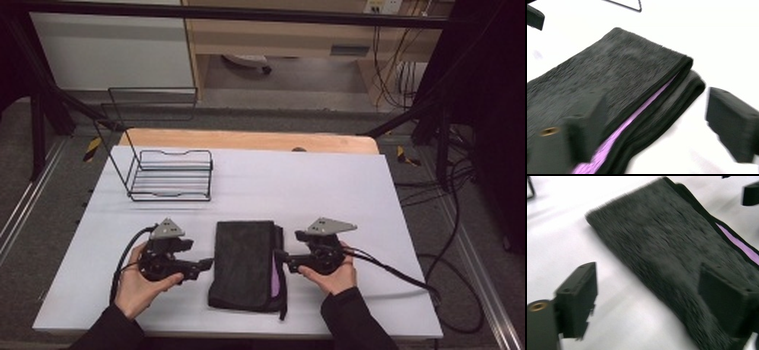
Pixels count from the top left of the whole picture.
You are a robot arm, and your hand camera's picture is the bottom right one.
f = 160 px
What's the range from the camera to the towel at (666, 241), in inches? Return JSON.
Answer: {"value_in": 7.0}
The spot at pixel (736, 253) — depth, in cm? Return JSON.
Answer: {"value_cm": 19.7}
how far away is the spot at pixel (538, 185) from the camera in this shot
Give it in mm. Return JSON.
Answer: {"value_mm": 200}
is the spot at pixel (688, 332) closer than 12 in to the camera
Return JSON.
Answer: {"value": true}
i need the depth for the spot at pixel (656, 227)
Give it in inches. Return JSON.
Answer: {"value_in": 7.3}
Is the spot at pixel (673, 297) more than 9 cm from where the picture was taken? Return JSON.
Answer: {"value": true}
